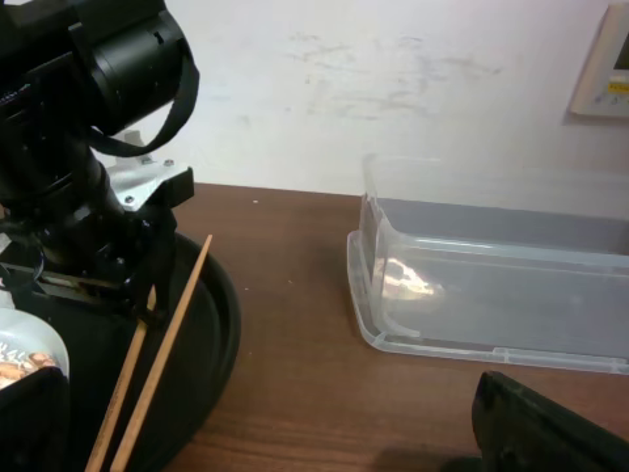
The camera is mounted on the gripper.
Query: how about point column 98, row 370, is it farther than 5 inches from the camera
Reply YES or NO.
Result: YES
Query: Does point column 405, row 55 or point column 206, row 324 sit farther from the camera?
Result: point column 405, row 55
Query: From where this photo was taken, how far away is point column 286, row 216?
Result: 21.7 inches
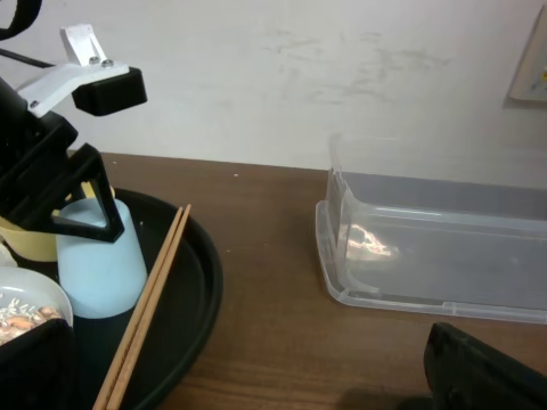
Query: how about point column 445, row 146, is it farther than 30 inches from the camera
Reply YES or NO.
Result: NO
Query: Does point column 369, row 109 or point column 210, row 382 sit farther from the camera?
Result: point column 369, row 109
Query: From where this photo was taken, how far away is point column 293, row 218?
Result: 19.2 inches
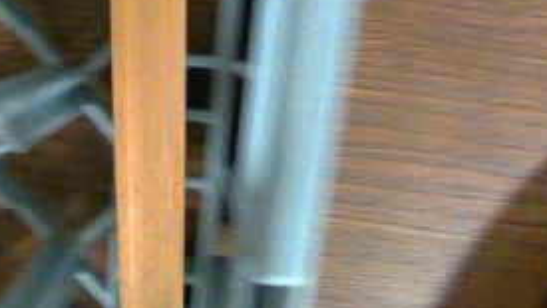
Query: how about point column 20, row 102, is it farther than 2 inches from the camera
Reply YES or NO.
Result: YES
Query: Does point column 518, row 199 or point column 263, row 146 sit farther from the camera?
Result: point column 518, row 199
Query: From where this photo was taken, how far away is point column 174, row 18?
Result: 2.8 inches
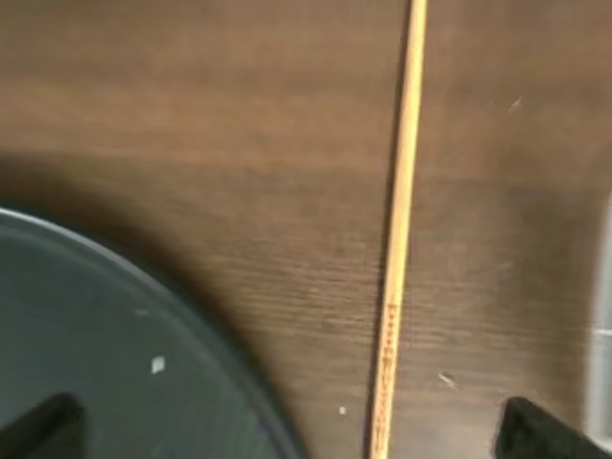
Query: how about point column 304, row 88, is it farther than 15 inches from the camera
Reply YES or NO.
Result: NO
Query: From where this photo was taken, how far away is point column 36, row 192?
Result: 10.4 inches
